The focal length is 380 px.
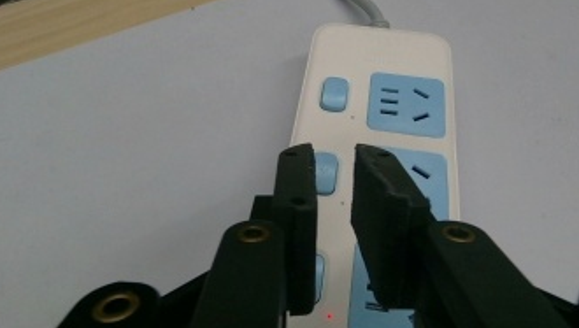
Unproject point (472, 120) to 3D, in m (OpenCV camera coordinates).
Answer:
(0.099, -0.024, 0.200)

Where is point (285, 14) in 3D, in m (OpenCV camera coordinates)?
(-0.003, -0.097, 0.250)

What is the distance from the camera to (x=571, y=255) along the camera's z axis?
16.0 cm

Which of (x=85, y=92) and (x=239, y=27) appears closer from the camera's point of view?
(x=85, y=92)

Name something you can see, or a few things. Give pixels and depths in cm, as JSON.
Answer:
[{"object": "strip", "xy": [395, 121], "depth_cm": 16.6}, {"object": "small red light", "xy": [330, 314], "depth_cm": 12.6}]

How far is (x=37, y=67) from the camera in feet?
0.77

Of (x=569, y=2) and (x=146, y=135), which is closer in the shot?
(x=146, y=135)

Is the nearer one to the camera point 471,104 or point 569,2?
point 471,104

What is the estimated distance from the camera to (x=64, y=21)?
0.29 metres

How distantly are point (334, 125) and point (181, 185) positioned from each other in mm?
80

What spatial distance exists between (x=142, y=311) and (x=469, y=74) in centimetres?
21.5

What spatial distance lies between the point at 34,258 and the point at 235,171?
0.10 m

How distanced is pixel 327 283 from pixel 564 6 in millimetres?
250

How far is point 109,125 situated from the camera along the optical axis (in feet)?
0.69

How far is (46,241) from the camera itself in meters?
0.18

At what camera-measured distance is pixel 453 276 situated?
0.06 meters

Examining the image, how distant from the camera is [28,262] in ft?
0.56

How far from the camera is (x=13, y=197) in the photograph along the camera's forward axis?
18.9 cm
